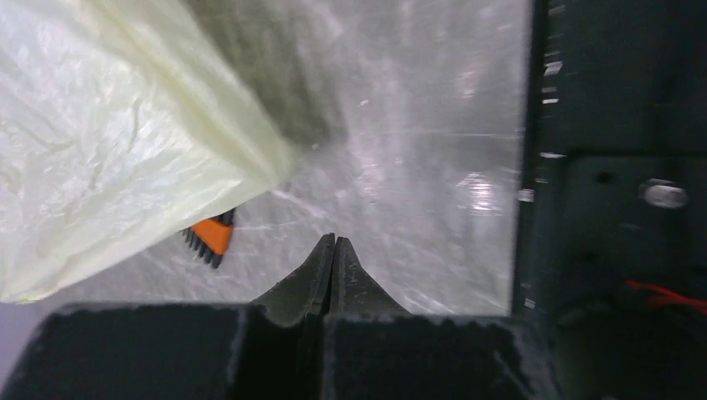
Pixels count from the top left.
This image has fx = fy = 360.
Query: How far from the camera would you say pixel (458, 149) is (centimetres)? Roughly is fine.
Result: Roughly 19 cm
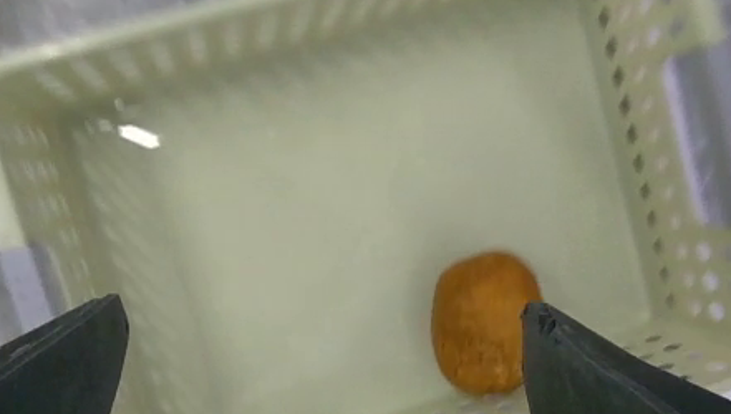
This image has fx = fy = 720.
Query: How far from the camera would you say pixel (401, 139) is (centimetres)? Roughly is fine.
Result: Roughly 36 cm
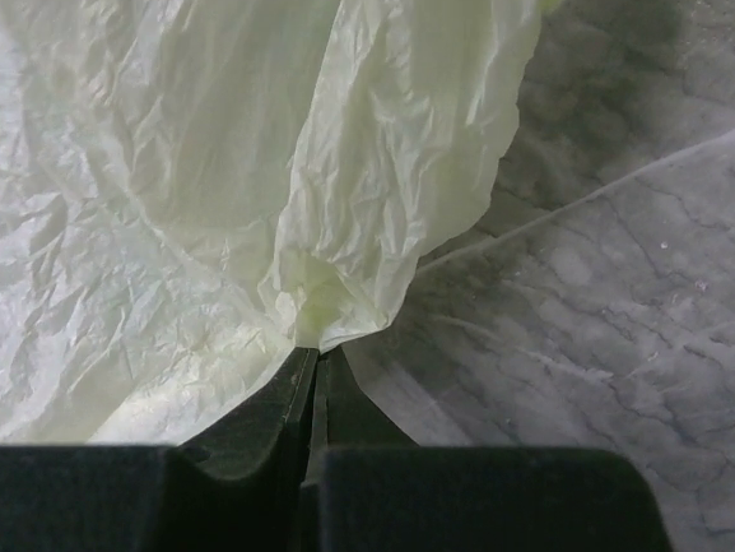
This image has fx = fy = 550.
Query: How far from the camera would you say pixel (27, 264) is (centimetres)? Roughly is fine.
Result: Roughly 20 cm
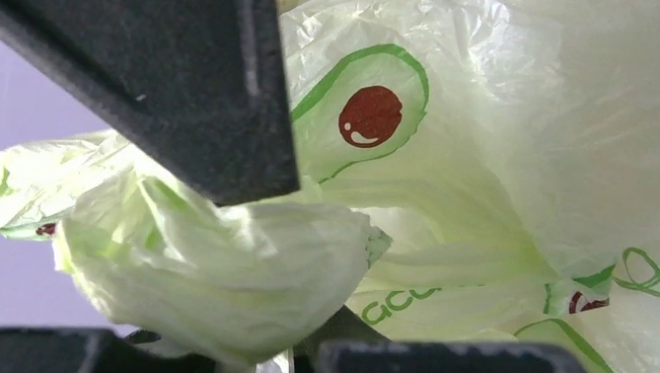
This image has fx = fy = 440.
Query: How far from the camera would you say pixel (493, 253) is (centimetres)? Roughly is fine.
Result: Roughly 16 cm
